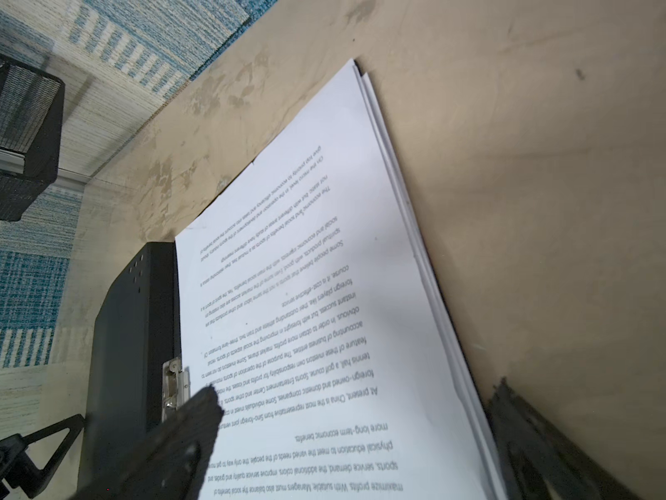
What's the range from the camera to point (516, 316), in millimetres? It's about 95mm away.
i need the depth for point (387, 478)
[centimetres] About 11.7cm from the camera.
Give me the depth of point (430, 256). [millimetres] About 119mm from the camera.
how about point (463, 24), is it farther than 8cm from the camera yes
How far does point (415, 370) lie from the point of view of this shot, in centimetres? 11.6cm or so.
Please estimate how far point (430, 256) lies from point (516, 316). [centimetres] About 3.9cm.
